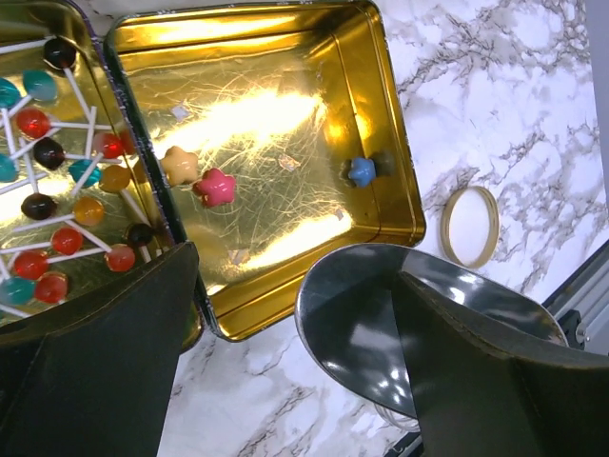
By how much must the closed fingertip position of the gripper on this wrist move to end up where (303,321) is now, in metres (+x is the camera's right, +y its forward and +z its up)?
(0.005, -0.012, -0.014)

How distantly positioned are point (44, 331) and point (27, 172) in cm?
15.4

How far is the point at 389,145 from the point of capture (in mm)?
277

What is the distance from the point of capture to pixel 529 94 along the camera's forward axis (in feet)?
1.442

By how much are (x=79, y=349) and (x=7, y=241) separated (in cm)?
15.9

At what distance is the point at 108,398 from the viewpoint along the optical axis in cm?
8.6

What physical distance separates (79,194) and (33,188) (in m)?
0.021

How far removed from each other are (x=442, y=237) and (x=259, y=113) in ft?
0.714

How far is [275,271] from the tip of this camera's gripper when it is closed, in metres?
0.122

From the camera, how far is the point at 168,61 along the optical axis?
8.80 inches

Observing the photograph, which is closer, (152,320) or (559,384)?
(559,384)

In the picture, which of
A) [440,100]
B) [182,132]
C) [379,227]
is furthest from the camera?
[440,100]

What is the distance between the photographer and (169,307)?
124 millimetres

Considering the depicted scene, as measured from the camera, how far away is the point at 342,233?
0.987 feet

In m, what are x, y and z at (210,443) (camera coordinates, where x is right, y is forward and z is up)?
(-0.067, 0.255, -0.145)

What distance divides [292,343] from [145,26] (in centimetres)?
22.3

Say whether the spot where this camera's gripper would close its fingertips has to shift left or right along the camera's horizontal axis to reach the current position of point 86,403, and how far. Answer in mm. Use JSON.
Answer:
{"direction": "left", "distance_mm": 40}

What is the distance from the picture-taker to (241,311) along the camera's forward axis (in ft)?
0.756

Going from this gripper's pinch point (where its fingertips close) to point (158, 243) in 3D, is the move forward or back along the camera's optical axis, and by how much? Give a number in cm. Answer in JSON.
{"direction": "forward", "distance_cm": 7.3}

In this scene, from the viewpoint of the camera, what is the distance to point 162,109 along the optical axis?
0.734 ft

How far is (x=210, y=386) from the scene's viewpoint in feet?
0.829

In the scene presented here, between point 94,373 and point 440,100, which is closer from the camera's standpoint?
point 94,373

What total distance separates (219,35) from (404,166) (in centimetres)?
15.1

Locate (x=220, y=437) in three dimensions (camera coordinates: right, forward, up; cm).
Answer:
(-6.1, 25.8, -14.3)

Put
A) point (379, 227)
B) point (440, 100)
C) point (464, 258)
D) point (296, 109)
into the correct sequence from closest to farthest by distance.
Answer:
point (296, 109) < point (379, 227) < point (440, 100) < point (464, 258)

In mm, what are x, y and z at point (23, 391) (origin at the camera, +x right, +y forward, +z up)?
(-47, 60, -26)
